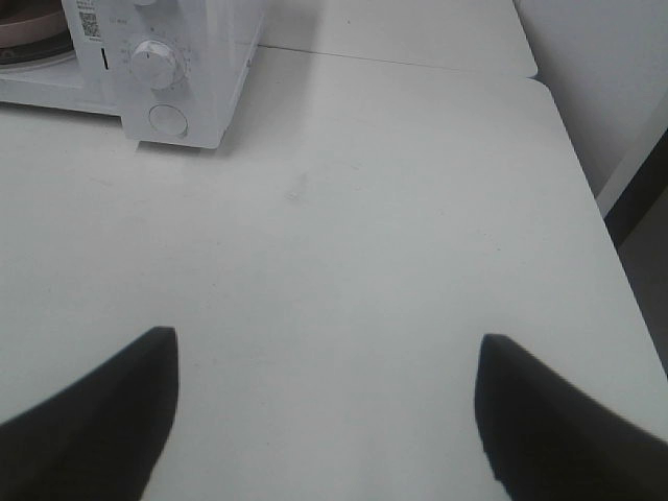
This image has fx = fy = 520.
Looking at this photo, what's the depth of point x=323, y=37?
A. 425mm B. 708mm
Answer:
B
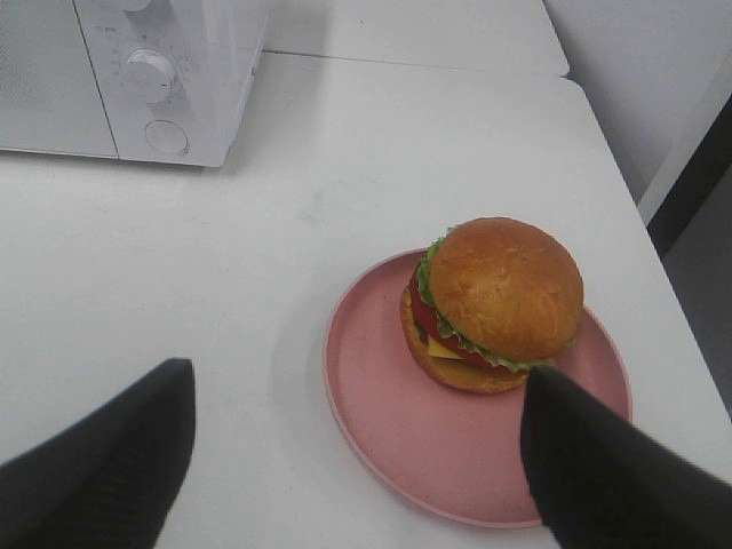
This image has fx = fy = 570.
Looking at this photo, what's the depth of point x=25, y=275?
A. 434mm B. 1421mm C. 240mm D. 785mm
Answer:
A
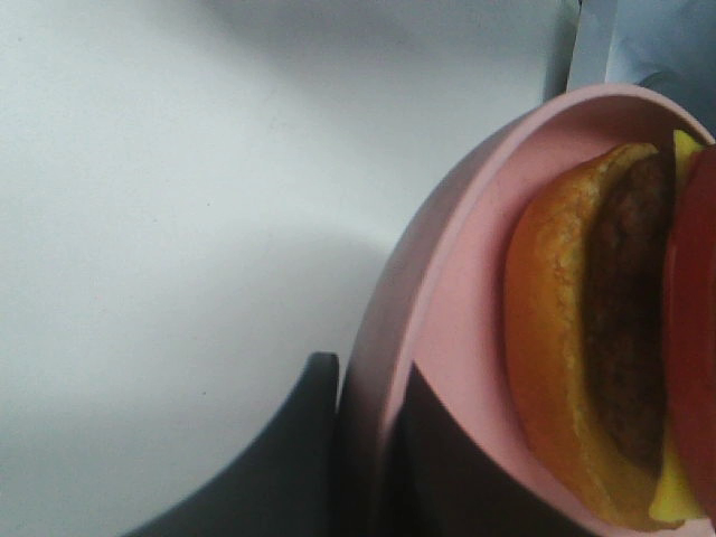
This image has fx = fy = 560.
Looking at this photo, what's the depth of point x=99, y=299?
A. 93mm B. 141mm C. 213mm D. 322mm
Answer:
C
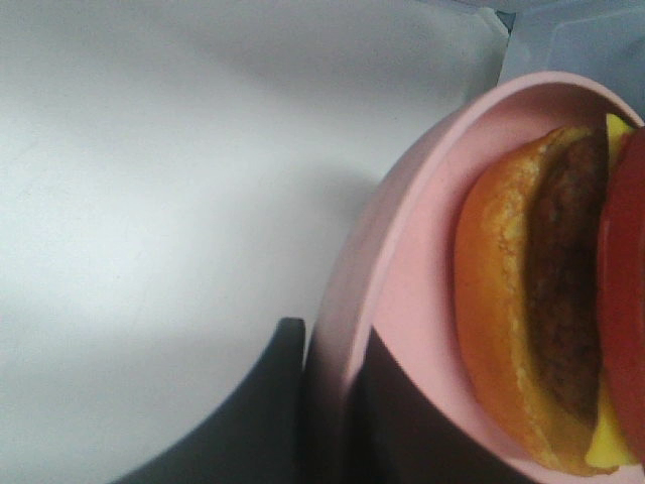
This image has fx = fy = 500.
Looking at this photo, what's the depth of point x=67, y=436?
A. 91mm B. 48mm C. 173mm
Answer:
C
